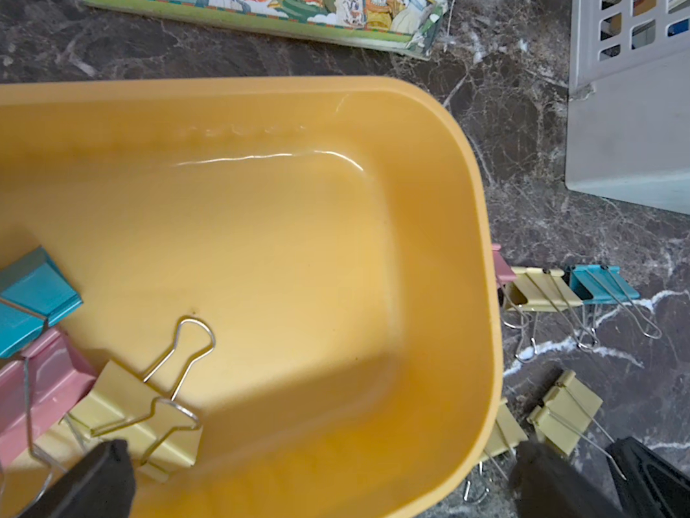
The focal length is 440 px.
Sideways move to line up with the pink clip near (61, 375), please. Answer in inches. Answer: left by 3.7 inches
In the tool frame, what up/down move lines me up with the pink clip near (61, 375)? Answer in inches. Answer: down by 1.2 inches
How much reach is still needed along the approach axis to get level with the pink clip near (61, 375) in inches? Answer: approximately 2.2 inches
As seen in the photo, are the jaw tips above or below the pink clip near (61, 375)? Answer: below
